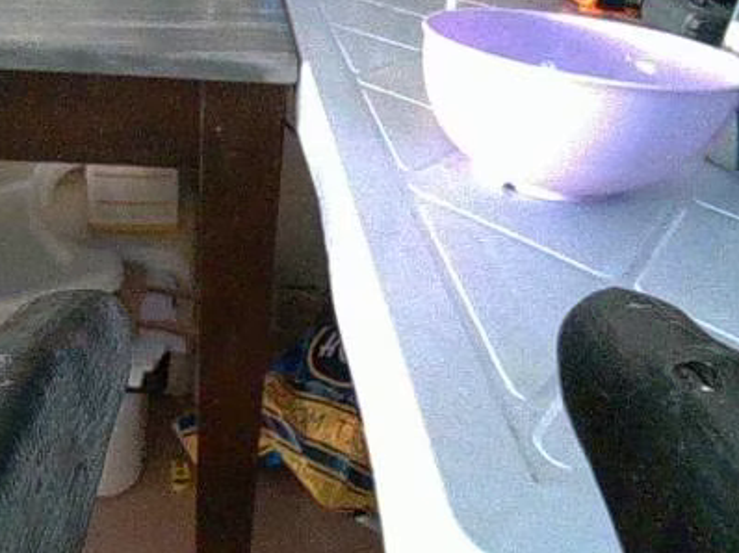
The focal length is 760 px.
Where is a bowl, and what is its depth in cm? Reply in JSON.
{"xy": [565, 104], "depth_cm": 28.6}
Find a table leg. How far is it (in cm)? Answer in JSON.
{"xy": [240, 114], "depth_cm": 54.1}
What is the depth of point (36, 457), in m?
0.069
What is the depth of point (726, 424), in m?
0.068
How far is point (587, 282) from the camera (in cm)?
27.6
